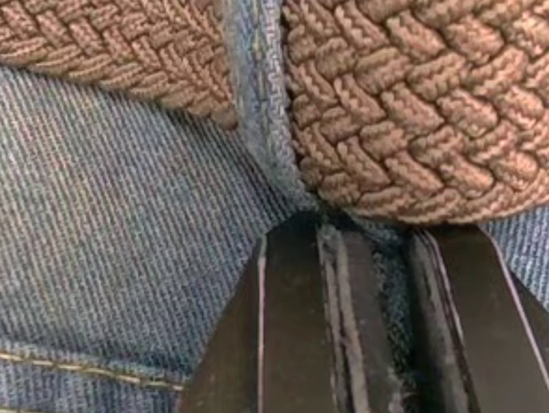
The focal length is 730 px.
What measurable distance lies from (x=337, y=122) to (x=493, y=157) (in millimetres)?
17

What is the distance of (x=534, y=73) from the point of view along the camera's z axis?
0.07 metres

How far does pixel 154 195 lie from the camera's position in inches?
3.83

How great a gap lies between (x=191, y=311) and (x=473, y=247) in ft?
0.12

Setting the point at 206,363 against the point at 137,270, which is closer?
the point at 206,363

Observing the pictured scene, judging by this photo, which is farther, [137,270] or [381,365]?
[137,270]

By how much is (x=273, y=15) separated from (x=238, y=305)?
3.0 cm

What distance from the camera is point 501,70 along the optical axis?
0.233 ft

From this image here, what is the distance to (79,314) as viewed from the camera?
9.3 centimetres

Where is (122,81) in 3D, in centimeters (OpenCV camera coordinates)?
(-2.0, -1.6, 9.3)

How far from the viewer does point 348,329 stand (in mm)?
68

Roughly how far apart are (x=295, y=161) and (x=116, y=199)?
0.099ft

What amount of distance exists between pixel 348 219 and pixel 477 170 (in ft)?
0.05

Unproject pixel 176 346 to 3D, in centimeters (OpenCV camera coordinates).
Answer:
(-1.3, 1.8, 9.2)

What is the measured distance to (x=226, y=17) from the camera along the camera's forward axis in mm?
81

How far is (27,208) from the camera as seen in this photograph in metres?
0.10

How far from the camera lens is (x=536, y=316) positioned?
0.221ft

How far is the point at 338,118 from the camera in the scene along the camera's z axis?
7.5 cm

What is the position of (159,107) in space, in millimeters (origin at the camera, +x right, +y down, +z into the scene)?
(-16, -14, 97)

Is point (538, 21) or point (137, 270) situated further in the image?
point (137, 270)

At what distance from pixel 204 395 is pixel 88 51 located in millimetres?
50
